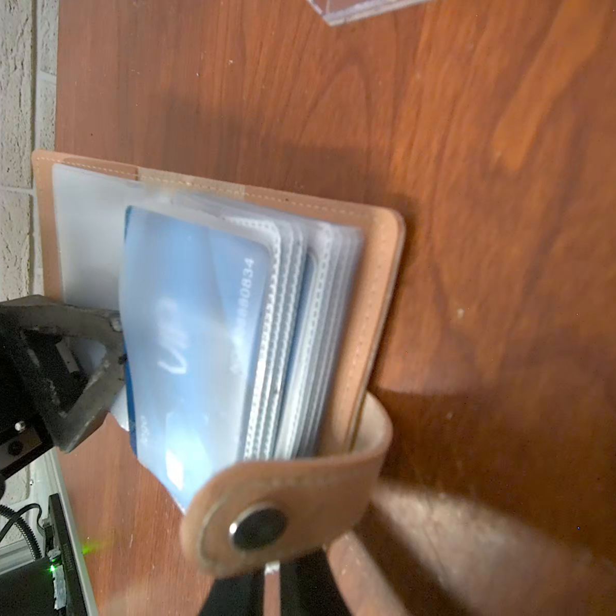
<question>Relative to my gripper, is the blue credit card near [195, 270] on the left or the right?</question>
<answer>left</answer>
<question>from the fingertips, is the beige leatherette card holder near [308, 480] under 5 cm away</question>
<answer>yes</answer>
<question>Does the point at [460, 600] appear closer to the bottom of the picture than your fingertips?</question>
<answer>yes</answer>
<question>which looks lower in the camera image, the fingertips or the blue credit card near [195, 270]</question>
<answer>the fingertips</answer>
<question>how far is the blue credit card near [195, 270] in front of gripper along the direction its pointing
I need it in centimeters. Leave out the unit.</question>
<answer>2.2</answer>
